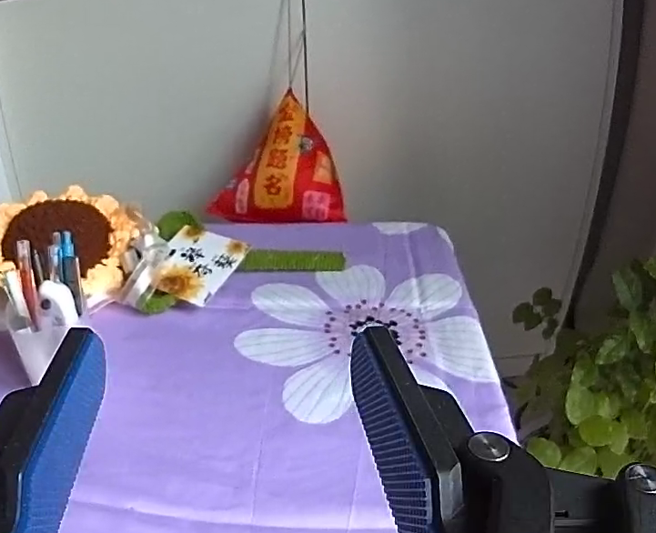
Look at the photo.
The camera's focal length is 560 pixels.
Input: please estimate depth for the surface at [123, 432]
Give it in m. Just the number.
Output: 0.434
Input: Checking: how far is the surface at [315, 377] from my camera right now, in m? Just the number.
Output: 0.504
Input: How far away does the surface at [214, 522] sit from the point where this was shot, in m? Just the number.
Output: 0.370
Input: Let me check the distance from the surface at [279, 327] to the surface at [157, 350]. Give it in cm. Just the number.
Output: 12.3
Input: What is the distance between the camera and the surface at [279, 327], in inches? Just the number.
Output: 22.1
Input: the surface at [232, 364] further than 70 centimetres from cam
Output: No
